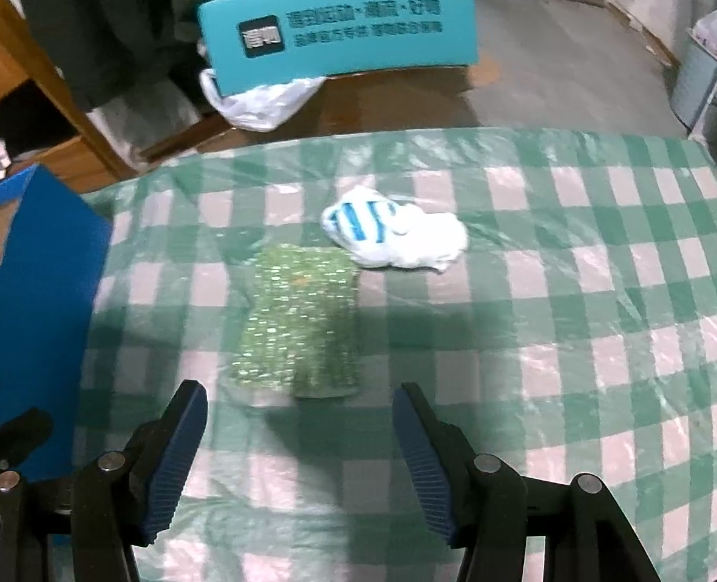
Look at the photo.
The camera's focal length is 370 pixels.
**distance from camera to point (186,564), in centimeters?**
18.2

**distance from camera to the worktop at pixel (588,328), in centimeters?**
23.5

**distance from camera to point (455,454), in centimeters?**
8.0

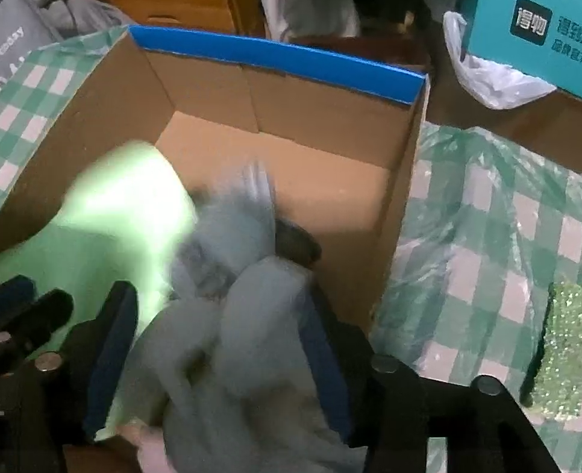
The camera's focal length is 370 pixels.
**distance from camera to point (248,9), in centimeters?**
67.8

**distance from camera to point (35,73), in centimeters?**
37.8

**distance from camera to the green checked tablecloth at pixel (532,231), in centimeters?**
26.5

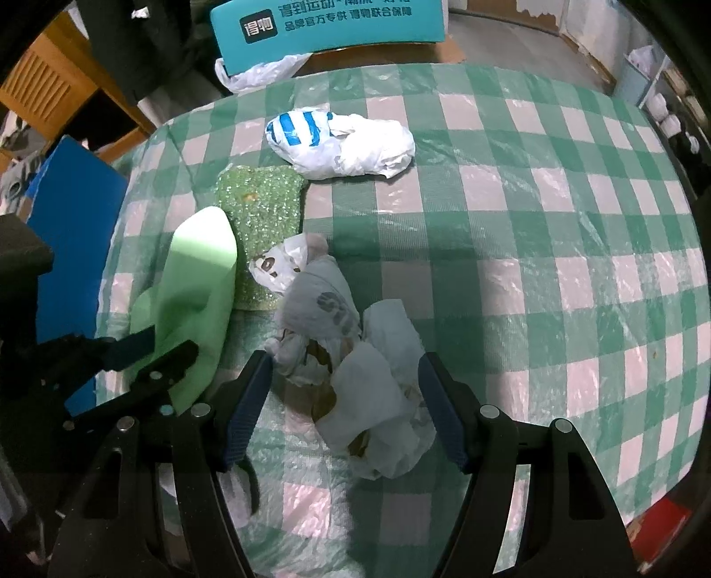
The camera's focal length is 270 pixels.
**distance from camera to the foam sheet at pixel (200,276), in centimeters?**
16.2

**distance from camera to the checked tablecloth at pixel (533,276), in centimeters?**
14.4

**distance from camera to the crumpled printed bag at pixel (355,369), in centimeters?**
11.2

